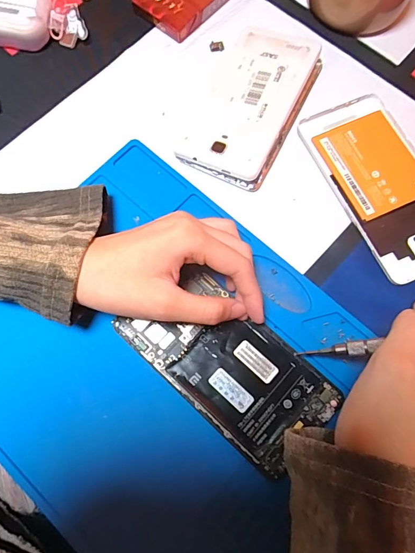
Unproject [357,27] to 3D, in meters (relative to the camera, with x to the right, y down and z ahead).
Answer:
(0.131, -0.217, 0.348)

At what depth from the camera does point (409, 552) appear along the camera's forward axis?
0.546ft

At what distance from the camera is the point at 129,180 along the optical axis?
0.972ft

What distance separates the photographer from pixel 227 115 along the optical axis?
0.992 ft

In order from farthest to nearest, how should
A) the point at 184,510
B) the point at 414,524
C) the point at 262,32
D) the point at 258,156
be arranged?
the point at 262,32
the point at 258,156
the point at 184,510
the point at 414,524

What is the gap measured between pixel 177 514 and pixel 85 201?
214mm

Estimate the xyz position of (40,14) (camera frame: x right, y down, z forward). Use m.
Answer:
(-0.140, -0.217, 0.317)

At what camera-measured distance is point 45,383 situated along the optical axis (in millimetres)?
245

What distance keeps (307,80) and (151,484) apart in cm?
32.3

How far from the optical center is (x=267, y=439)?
0.236 meters

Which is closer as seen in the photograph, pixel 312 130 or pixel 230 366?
pixel 230 366

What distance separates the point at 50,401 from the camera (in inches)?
9.48

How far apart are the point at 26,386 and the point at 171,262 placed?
5.25 inches

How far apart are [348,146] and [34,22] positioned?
0.908 ft

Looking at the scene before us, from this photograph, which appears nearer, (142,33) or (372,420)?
(372,420)

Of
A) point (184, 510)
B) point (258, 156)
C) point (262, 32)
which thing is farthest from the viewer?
point (262, 32)

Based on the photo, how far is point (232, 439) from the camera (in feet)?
0.769

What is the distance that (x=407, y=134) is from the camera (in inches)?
12.49

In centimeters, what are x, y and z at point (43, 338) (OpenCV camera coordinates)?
(-11.4, 4.4, 25.4)

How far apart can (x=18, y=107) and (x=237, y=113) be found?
0.597 ft

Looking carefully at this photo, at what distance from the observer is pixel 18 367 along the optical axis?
0.815ft

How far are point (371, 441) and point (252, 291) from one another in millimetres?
102

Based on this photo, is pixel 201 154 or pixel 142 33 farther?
pixel 142 33
